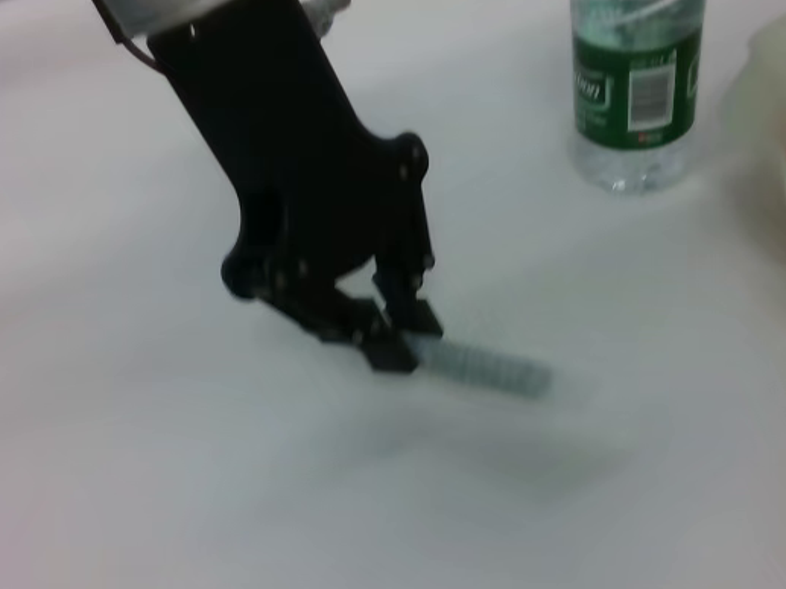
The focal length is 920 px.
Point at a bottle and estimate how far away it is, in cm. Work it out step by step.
Pixel: (637, 11)
Opposite edges: (575, 77), (697, 77)
Size in pixels = 697 - 575 = 122 px
Physical size ≈ 5.5 cm
Depth = focal length * physical size / size in pixels = 920 * 5.5 / 122 = 41.5 cm
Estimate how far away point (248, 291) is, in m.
0.297
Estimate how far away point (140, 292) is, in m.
0.460
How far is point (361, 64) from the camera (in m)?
0.583
